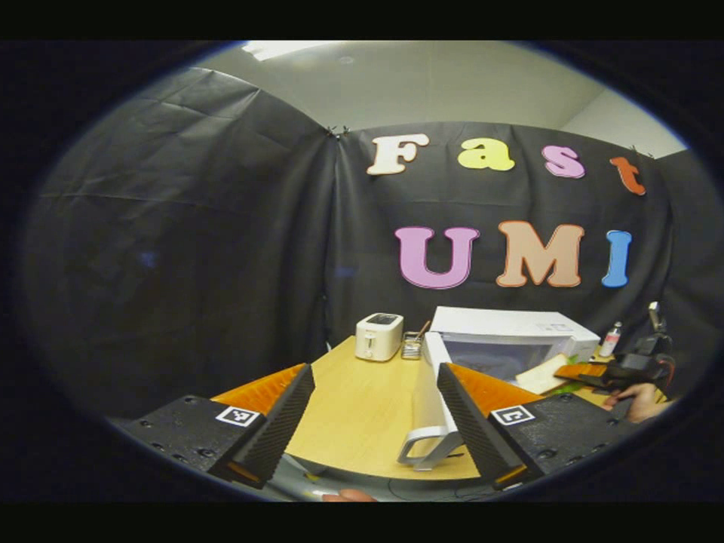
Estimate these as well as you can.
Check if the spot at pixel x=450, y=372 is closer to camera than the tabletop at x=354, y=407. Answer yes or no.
Yes
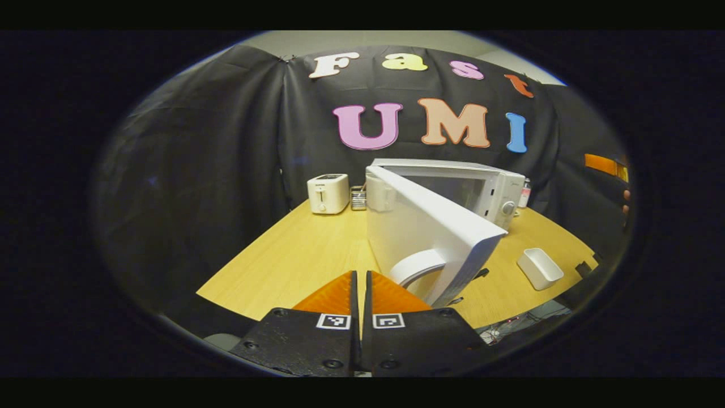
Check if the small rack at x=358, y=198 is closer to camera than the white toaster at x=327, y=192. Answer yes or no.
No
